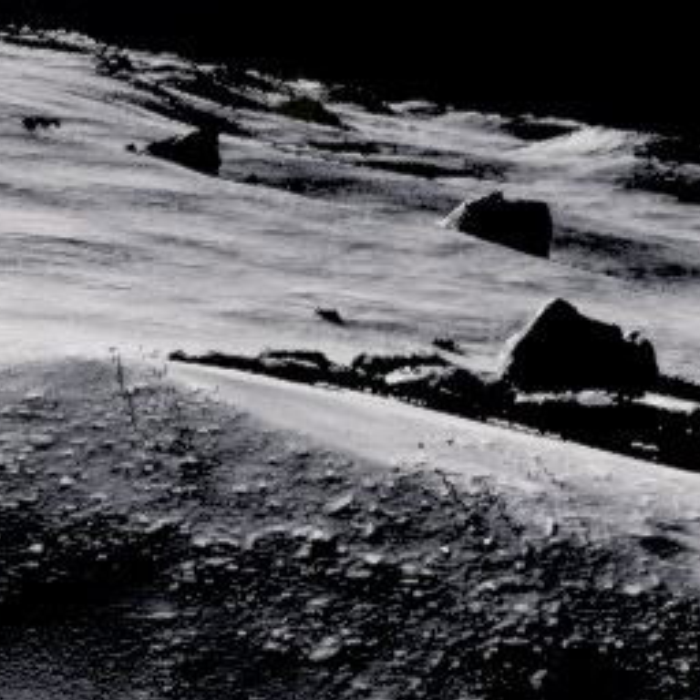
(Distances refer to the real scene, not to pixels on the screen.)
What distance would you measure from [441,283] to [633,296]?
1901 cm

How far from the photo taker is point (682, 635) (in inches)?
160

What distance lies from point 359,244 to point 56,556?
75491mm

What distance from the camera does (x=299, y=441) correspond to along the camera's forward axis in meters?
5.15

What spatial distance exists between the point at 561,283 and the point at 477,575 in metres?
73.5

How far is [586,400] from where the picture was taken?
8.08 meters

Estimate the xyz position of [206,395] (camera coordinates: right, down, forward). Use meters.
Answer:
(-0.87, 0.26, 5.49)

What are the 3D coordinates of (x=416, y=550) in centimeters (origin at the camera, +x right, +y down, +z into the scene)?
(34, 97, 439)

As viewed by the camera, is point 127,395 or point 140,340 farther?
point 140,340

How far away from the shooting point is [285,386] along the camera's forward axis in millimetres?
6686

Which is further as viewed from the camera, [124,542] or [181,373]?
[181,373]

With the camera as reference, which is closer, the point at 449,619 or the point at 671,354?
the point at 449,619

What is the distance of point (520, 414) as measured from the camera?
948 cm

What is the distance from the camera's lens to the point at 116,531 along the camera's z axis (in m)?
4.25

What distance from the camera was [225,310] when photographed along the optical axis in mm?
44644

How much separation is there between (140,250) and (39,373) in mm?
54172

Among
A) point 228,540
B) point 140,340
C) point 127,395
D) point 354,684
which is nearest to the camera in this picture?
point 354,684

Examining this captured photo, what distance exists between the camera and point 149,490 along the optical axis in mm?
4561

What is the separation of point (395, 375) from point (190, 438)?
4.51m

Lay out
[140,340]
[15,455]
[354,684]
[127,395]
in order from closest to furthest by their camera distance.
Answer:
[354,684] < [15,455] < [127,395] < [140,340]

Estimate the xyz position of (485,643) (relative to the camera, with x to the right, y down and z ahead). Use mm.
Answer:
(593, 1258, 3879)

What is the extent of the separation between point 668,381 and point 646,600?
143 feet

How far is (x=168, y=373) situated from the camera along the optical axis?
227 inches
